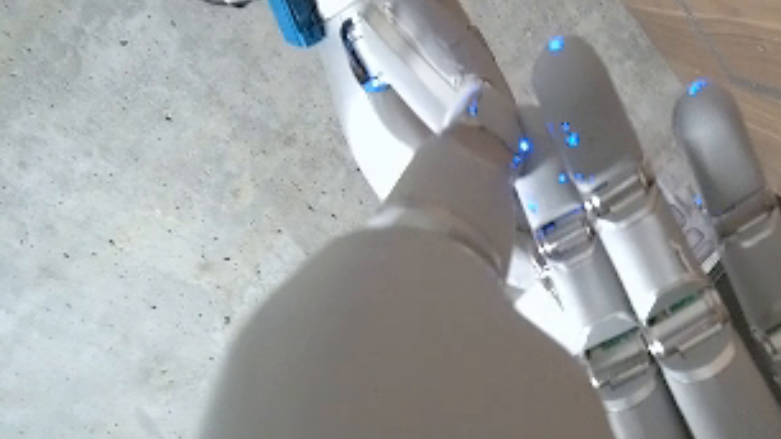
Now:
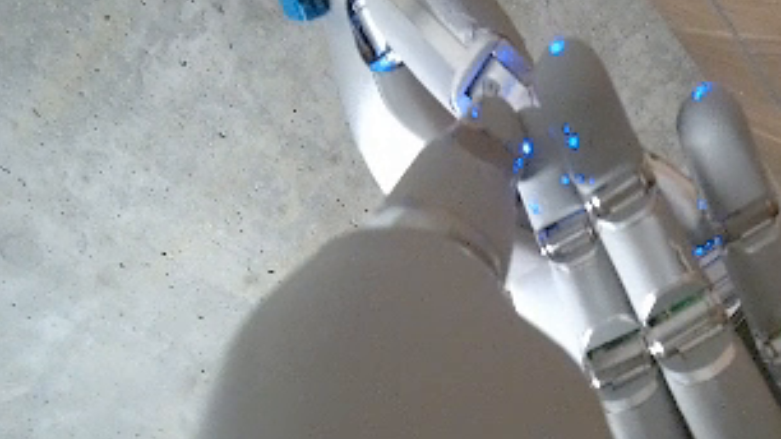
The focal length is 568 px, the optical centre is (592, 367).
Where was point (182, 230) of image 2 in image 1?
[130, 218]
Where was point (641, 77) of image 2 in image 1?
[599, 56]
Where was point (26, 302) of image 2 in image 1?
out of view
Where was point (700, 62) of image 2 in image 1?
[656, 41]
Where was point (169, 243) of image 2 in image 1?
[117, 231]
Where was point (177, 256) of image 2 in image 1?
[126, 244]
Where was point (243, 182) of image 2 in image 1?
[193, 166]
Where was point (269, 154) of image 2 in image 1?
[219, 137]
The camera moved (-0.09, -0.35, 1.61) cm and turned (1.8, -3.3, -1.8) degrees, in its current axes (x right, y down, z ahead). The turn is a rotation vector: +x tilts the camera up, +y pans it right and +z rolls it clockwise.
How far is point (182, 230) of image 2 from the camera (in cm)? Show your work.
Same point in image 1: (130, 218)
Lens distortion: small, but non-square pixels can throw off triangulation
Depth by eye ≈ 79.9 cm
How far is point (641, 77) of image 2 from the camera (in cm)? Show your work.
Same point in image 1: (599, 56)
Lens distortion: small, but non-square pixels can throw off triangulation
Depth by eye ≈ 83.4 cm
